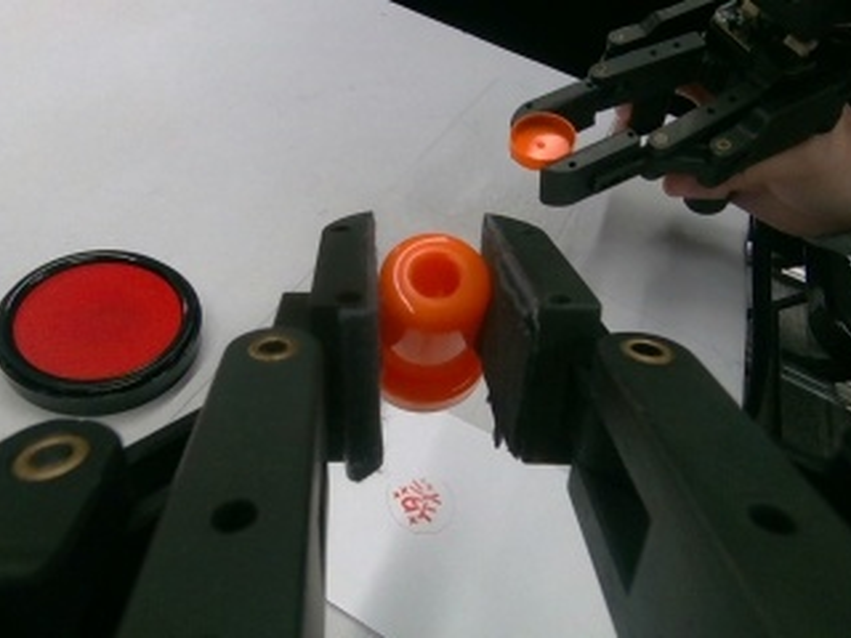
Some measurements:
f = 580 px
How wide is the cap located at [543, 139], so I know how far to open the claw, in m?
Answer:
I'd say 0.028 m.
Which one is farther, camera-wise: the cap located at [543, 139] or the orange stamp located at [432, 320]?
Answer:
The cap, by depth.
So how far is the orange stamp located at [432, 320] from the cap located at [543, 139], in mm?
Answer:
The distance is about 165 mm.
